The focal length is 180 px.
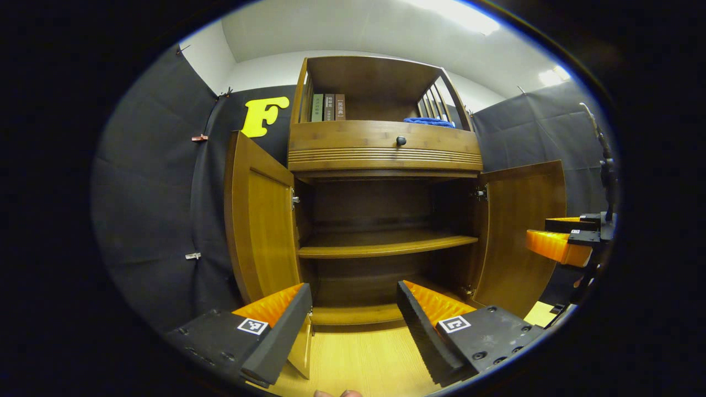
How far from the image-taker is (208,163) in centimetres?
66.8

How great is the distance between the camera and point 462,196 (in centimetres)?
50.0

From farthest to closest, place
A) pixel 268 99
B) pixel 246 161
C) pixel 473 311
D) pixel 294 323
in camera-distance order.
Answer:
pixel 268 99 → pixel 246 161 → pixel 294 323 → pixel 473 311

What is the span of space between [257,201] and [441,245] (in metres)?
0.434

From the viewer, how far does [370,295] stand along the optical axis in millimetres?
619

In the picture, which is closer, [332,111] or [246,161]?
[246,161]

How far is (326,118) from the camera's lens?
2.146 feet

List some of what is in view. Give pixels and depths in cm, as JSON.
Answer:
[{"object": "wooden shoe cabinet", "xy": [385, 149], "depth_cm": 40.3}, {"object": "inner shelf", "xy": [385, 243], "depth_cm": 49.3}, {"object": "folded blue cloth", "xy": [427, 121], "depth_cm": 48.0}]

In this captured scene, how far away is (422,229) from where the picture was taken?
66.7 cm

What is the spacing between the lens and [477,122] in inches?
35.14

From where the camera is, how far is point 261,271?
0.181 metres

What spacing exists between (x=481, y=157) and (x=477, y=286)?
43.0cm

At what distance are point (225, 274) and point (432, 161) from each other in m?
1.021

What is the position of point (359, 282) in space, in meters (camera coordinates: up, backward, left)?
(-0.435, -0.754, -0.035)

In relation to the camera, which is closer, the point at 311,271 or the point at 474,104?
the point at 311,271

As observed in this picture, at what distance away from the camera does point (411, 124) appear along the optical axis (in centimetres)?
40.5

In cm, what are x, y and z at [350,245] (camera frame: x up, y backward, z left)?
(-14.5, -48.8, 0.6)

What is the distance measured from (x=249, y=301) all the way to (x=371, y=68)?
0.836 m
